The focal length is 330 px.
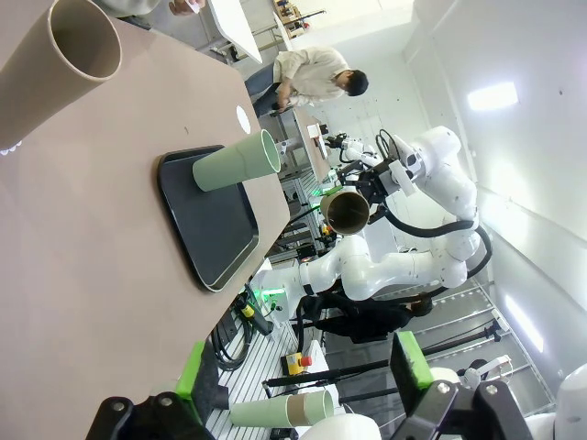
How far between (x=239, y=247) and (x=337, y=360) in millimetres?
3714

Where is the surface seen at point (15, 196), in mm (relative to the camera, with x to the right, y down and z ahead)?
(-281, -27, 253)

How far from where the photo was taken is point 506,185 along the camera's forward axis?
9.343 ft

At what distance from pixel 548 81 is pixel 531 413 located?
2.662 meters

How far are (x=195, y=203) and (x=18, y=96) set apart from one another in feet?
1.426

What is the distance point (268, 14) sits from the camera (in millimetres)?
3700

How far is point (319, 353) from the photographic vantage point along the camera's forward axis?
1.376 m

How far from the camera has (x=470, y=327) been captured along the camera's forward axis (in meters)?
3.578

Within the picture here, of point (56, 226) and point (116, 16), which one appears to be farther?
point (116, 16)

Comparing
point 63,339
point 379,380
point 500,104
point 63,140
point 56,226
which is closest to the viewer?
point 63,339

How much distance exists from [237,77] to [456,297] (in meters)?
4.337

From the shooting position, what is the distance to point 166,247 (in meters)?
0.495

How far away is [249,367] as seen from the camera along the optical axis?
89.5 centimetres

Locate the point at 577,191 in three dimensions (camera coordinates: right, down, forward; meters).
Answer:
(1.971, -0.219, 1.661)

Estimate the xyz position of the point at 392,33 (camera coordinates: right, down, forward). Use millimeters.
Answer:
(1283, -2408, 3610)

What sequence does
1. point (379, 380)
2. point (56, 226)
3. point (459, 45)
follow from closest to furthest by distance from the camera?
point (56, 226), point (459, 45), point (379, 380)

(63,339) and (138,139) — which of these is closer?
(63,339)

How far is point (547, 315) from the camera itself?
7.910 feet

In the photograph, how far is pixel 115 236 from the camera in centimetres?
39.1

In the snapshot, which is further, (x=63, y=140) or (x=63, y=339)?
(x=63, y=140)

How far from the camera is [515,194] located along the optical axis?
2.716 metres

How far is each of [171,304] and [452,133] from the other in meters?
0.692

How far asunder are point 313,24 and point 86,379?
4625mm
